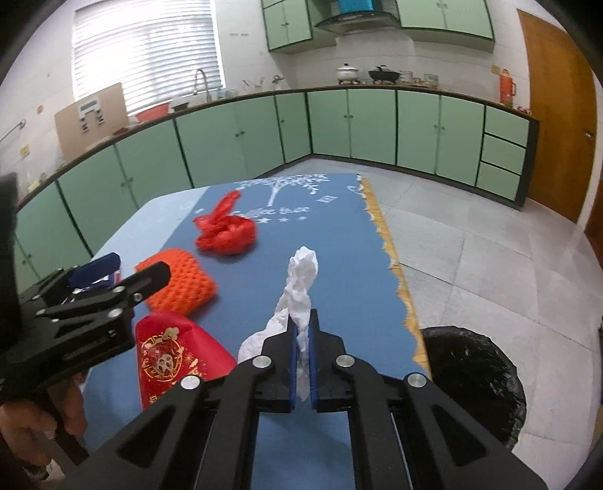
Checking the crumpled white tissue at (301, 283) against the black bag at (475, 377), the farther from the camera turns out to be the black bag.
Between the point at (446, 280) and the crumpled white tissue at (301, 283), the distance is ninety-three centimetres.
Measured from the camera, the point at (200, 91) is one hundred fifty-one centimetres away.
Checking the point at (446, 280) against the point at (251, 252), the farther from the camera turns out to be the point at (446, 280).
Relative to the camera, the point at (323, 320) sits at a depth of nineteen centimetres.
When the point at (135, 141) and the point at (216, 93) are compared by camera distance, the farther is the point at (216, 93).
